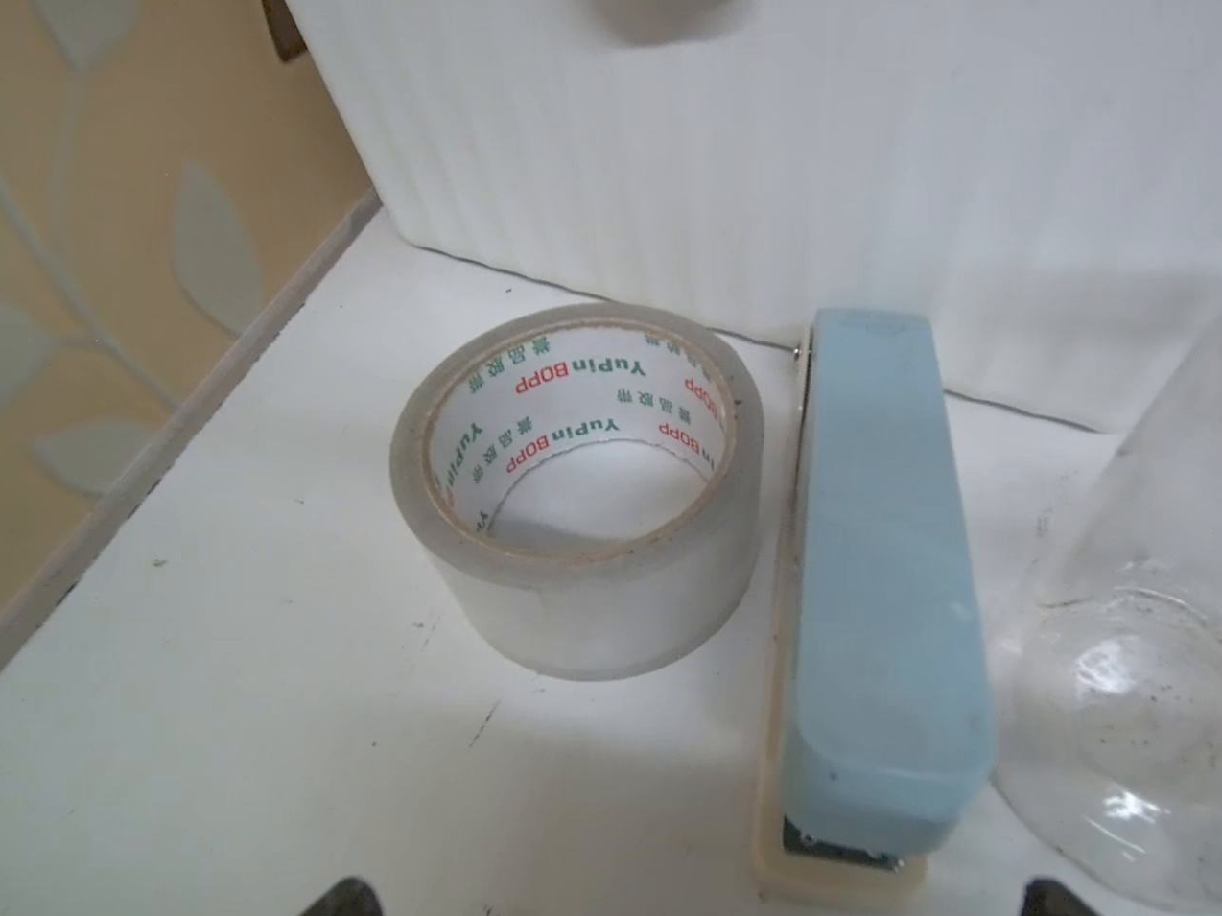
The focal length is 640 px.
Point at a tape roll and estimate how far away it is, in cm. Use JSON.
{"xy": [584, 374], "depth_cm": 19.9}
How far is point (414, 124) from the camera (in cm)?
22.9
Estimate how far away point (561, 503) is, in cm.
20.7
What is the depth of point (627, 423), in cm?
21.4
